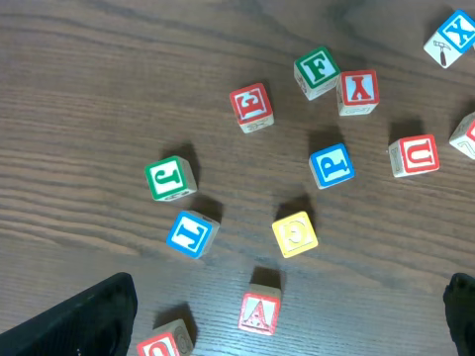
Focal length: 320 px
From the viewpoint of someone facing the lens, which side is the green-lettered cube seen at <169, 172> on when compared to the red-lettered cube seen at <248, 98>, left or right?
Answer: right
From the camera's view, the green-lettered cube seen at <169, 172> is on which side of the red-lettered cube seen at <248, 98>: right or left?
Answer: left
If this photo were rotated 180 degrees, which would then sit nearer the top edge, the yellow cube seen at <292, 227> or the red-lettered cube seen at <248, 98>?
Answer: the yellow cube
